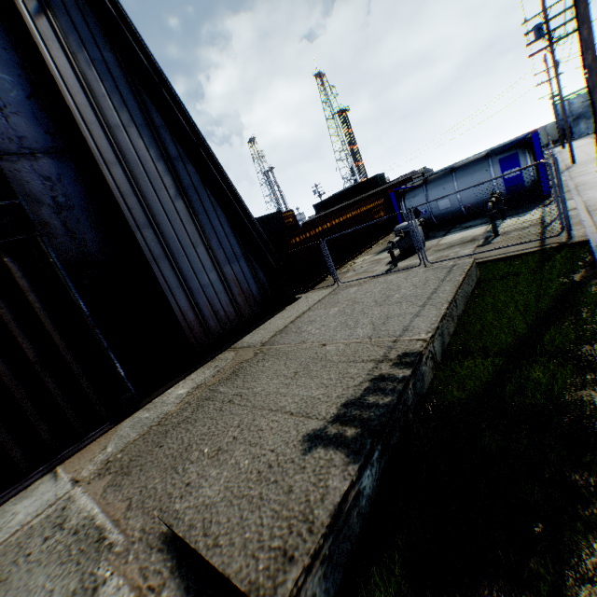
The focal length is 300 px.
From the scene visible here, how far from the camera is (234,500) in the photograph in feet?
10.6

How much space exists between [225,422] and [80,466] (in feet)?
9.81

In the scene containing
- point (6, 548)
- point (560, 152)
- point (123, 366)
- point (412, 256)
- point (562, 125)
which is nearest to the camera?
point (6, 548)

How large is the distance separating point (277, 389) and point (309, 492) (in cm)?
237

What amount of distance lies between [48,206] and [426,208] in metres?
16.6

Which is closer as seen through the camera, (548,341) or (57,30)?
(548,341)

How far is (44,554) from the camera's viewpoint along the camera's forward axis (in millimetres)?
3617

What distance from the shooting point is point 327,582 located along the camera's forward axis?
2.49m

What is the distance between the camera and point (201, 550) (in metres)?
2.82

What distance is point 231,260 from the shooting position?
9930mm

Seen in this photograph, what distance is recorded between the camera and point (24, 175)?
6.36 metres

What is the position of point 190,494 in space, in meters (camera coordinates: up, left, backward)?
(-2.37, 1.30, -3.60)

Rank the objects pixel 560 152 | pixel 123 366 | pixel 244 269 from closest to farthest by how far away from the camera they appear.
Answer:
pixel 123 366 → pixel 244 269 → pixel 560 152

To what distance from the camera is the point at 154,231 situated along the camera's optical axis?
8.20 m

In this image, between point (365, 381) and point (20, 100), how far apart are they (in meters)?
9.19

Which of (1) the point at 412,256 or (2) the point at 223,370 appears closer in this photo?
(2) the point at 223,370

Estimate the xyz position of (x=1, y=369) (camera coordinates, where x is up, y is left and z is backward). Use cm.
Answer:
(-133, 555, -557)

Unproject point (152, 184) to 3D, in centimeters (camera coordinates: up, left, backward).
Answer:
(320, 409, -836)

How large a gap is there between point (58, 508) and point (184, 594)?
3050 millimetres

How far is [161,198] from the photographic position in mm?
8500

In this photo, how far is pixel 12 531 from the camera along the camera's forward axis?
14.3 feet

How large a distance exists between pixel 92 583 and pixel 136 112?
997 centimetres

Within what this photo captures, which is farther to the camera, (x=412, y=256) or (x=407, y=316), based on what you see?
(x=412, y=256)
